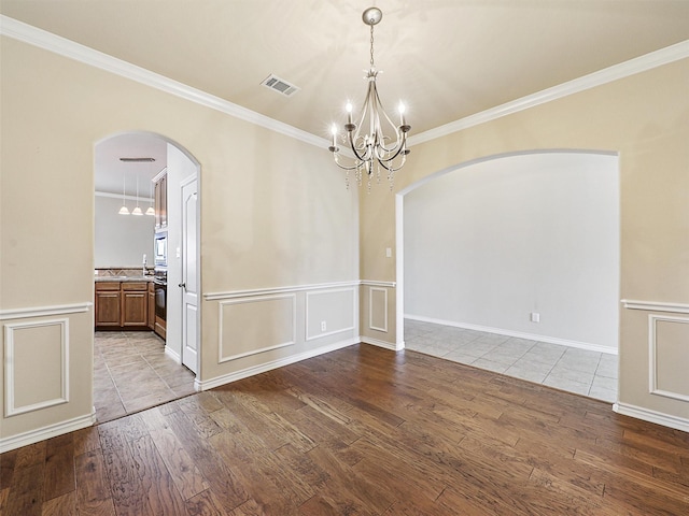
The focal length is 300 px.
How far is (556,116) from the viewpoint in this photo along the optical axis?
2.89m

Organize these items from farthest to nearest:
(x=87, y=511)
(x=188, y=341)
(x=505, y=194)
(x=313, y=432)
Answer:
(x=505, y=194) > (x=188, y=341) > (x=313, y=432) > (x=87, y=511)

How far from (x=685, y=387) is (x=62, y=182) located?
16.5 ft

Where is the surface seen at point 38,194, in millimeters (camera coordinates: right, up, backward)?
(-2206, 461, -2133)

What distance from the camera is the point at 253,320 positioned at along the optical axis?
10.9 ft

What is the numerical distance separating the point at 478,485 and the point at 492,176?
474cm

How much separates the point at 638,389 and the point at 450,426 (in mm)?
1641

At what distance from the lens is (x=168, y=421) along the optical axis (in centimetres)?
240

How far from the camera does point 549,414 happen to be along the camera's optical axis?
99.1 inches

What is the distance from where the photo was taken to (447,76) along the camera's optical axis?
105 inches

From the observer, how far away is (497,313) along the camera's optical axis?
5.08 m

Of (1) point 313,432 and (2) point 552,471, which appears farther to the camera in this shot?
(1) point 313,432

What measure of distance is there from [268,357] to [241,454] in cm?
147

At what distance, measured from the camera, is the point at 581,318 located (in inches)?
169

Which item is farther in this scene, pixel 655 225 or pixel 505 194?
pixel 505 194

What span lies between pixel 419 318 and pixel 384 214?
110 inches

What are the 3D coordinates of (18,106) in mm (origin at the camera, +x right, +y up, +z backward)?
(-2266, 1052, -2061)

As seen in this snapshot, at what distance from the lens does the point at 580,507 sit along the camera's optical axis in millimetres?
1585

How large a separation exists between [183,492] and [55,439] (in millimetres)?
1271

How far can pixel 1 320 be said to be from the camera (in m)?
2.01

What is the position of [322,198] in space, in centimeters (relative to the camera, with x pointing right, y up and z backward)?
(-30, 82, -407)

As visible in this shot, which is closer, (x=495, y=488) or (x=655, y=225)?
(x=495, y=488)

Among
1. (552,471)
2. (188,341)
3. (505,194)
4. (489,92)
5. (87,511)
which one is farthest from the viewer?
(505,194)
